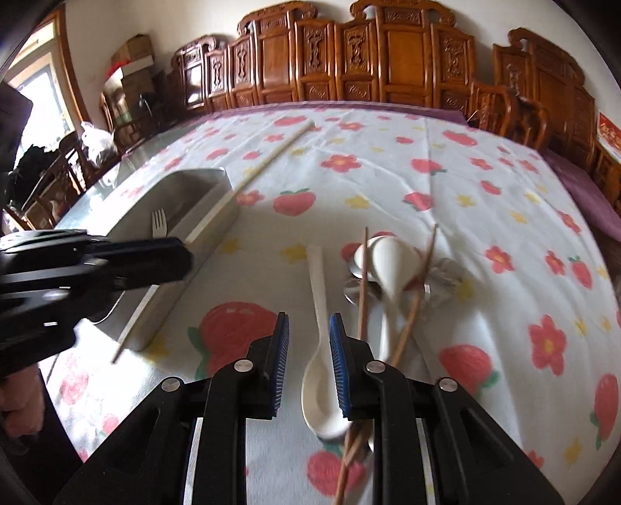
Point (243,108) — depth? About 118.6 centimeters from the camera.
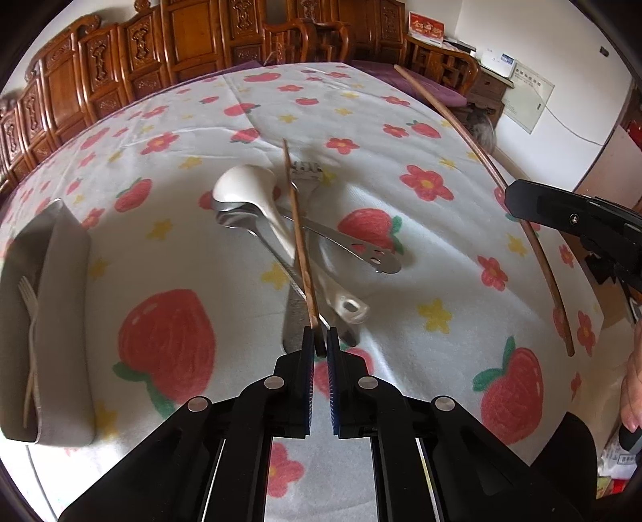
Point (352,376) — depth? About 8.5 centimeters from the camera.
